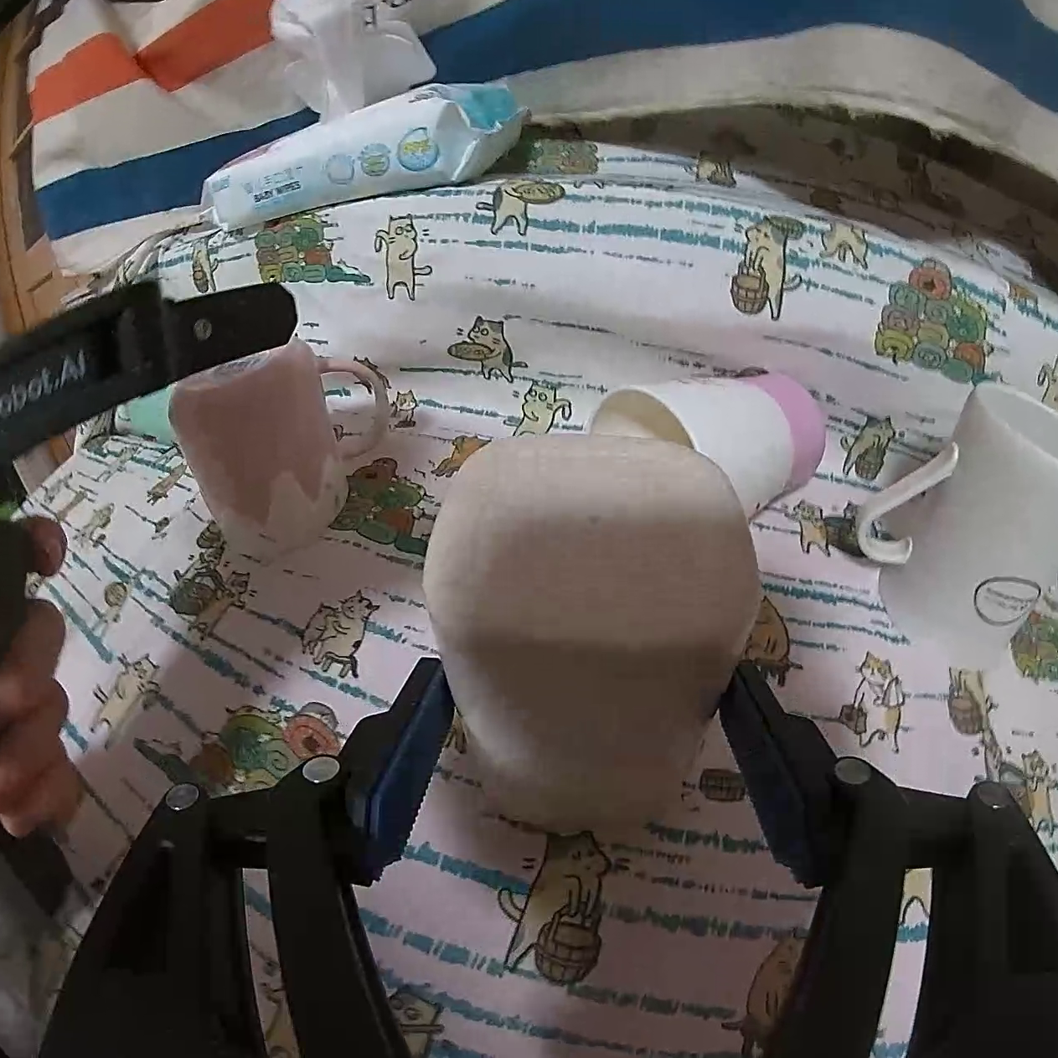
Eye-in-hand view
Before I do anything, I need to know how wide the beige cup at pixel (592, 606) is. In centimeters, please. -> Approximately 6.0 centimeters.
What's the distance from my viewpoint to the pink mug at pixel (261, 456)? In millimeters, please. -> Approximately 200 millimeters.
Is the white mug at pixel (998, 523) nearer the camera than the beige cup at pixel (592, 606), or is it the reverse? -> The closer one is the beige cup.
